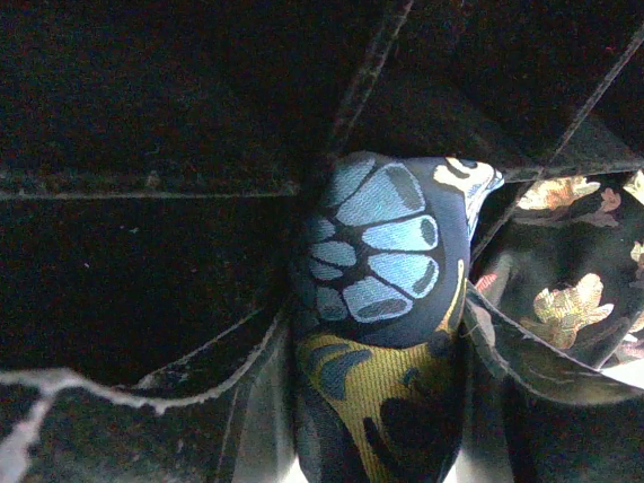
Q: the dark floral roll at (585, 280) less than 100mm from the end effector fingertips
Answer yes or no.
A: Yes
